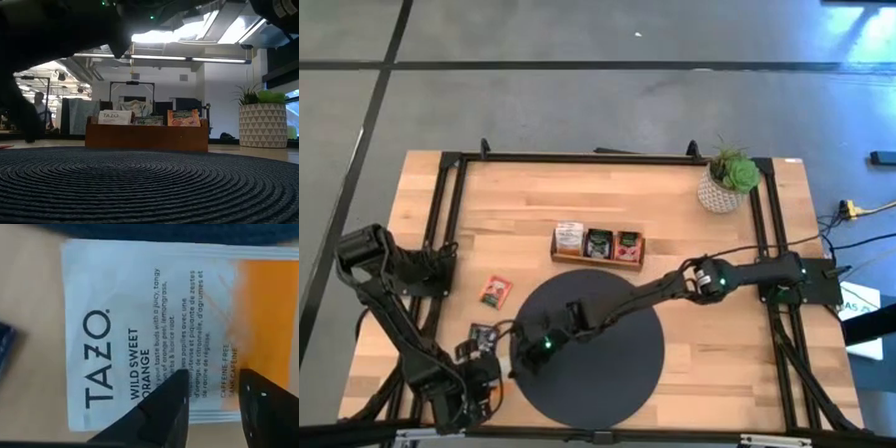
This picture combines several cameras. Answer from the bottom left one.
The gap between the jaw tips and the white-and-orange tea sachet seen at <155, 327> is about 2.7 centimeters.
